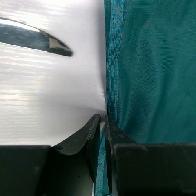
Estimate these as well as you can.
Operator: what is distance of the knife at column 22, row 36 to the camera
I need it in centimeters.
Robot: Roughly 11.8 centimeters.
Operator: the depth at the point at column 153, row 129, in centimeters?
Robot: Somewhere near 16.9 centimeters.
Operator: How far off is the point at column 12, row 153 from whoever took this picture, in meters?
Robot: About 0.034 meters.
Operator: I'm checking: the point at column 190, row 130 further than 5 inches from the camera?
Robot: yes
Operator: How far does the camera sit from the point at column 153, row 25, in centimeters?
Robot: Looks like 12.8 centimeters.
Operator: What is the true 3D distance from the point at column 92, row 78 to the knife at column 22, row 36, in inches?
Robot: Looks like 2.4 inches.
